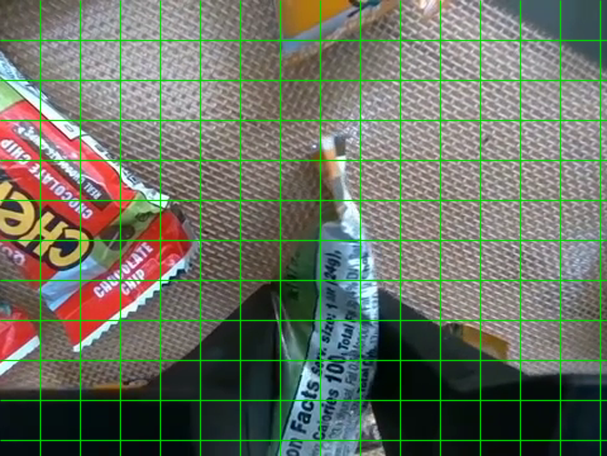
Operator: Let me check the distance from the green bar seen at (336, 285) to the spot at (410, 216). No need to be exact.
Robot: Approximately 44 mm.
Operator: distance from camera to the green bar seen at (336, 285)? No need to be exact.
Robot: The camera is 84 mm from the green bar seen at (336, 285).
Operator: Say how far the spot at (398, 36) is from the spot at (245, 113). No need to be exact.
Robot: About 43 mm, straight-line.
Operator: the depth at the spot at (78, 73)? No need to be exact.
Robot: The depth is 100 mm.
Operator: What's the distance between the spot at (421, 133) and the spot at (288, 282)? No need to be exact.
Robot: They're about 54 mm apart.
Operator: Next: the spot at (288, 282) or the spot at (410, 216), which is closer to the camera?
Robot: It's the spot at (288, 282).
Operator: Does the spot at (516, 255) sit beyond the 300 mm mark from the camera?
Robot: No.
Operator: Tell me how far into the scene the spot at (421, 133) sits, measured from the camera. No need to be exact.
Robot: Around 112 mm.
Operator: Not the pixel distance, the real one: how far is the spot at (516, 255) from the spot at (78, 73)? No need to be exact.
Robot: About 130 mm apart.
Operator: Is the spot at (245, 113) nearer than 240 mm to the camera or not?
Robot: Yes.
